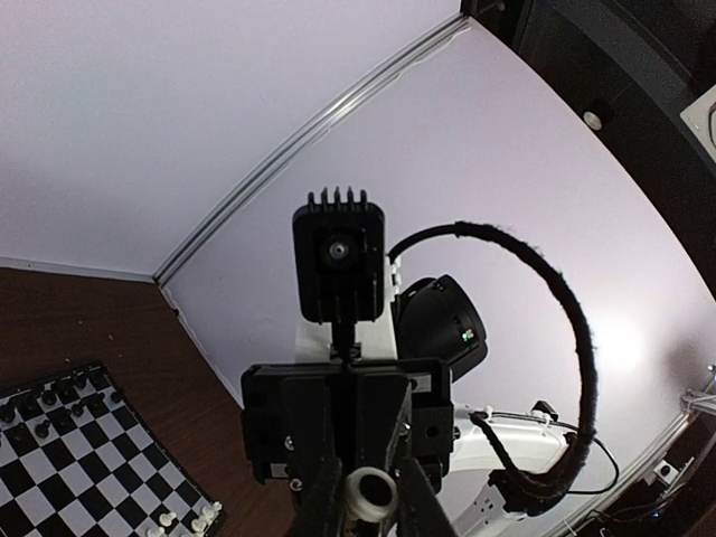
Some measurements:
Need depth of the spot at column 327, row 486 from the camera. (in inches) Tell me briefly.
About 3.0 in.

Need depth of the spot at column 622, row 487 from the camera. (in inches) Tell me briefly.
About 23.7 in.

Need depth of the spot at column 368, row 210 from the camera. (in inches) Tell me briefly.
About 5.4 in.

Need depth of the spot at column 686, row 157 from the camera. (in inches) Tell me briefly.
About 56.0 in.

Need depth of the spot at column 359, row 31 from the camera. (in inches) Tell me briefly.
About 24.1 in.

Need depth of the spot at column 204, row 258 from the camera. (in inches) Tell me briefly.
About 31.1 in.

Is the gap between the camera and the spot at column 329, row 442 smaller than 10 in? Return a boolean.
True

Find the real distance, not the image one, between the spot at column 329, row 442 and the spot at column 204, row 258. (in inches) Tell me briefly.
~30.2 in

